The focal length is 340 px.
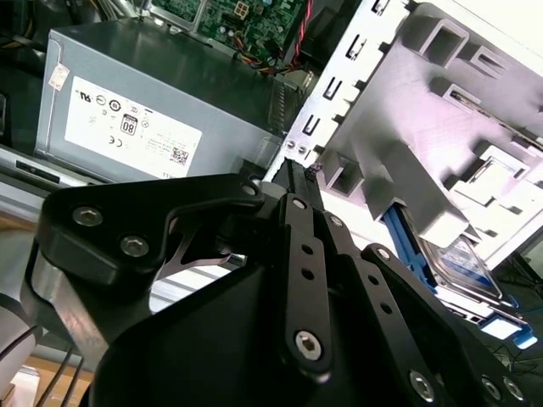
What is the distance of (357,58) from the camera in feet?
0.536

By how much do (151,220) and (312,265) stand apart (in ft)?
0.138

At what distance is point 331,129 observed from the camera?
361 millimetres

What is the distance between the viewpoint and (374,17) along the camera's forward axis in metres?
0.153

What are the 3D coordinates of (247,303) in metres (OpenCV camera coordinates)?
(-0.005, 0.023, 0.076)

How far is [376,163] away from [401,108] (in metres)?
0.063

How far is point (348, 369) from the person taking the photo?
70 mm

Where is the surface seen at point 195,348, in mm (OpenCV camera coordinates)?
(-14, 27, 61)

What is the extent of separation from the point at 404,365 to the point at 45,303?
0.268 feet

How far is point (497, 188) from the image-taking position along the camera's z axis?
37.1 cm

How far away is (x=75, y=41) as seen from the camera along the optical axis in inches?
7.02

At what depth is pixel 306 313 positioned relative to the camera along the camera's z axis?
2.77 inches

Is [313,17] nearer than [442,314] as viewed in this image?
No

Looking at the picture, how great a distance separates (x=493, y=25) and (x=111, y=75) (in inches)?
12.79

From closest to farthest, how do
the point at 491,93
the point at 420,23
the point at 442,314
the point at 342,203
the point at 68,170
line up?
the point at 442,314 → the point at 68,170 → the point at 420,23 → the point at 491,93 → the point at 342,203

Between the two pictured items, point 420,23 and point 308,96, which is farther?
point 420,23

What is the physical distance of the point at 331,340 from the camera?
6.7 centimetres

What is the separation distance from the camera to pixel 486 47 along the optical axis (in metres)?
0.291

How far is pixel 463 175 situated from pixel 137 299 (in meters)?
0.393

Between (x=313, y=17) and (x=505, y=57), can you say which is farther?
(x=505, y=57)

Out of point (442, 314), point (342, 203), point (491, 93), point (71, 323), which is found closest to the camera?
point (71, 323)

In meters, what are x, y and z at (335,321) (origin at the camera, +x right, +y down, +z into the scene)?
(0.016, 0.030, 0.082)

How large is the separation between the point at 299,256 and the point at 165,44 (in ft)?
0.736
